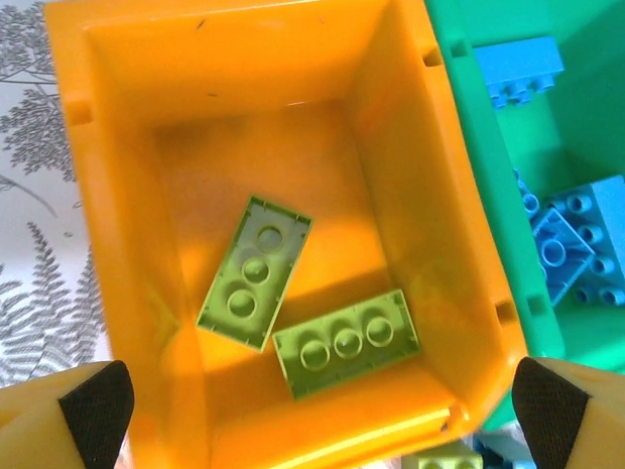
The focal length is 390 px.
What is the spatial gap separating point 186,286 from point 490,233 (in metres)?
0.13

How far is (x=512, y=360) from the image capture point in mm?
123

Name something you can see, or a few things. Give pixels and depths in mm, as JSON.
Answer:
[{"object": "green container", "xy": [482, 133], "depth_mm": 129}]

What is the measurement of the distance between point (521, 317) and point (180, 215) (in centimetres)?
14.7

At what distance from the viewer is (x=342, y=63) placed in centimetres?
16.9

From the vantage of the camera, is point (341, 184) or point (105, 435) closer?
point (105, 435)

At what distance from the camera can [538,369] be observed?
0.272ft

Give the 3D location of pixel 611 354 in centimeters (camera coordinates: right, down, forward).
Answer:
(12.8, 5.1, 16.6)

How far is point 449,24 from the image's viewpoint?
0.434 feet

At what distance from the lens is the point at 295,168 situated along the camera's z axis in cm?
19.7

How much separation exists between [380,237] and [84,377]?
147 millimetres

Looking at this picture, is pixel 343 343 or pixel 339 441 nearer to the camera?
pixel 339 441

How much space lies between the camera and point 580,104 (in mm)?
207

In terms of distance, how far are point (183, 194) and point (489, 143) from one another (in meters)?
0.13

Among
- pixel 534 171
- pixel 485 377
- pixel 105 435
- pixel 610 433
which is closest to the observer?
pixel 610 433

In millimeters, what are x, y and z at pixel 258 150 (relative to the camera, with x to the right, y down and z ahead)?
(-27, -41, 195)

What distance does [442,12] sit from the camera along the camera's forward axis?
0.435 feet

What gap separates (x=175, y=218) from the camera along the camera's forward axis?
0.18 metres
